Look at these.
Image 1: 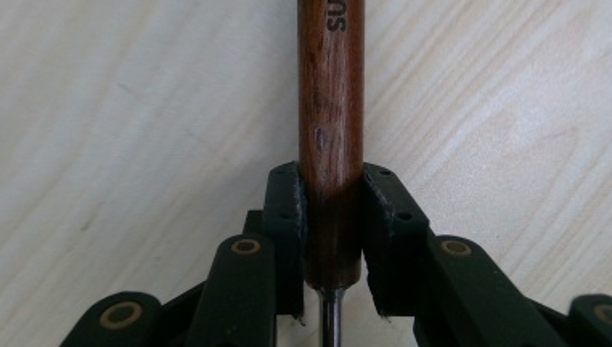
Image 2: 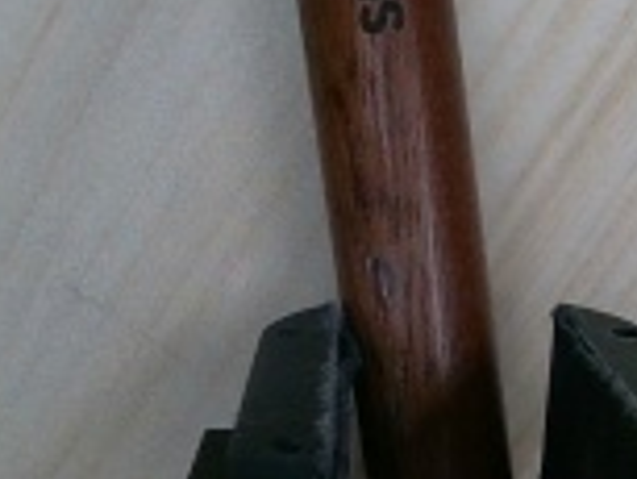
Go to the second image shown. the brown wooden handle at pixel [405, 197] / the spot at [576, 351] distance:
2.2 cm
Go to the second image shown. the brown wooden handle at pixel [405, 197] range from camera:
8.6 cm
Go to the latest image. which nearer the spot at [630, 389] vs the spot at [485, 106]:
The spot at [630, 389]
